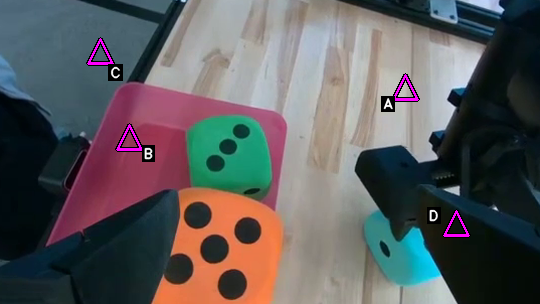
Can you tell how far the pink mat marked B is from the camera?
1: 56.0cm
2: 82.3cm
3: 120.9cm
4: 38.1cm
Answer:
4
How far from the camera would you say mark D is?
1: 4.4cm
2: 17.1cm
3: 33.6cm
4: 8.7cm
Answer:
4
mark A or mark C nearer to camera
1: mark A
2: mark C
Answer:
1
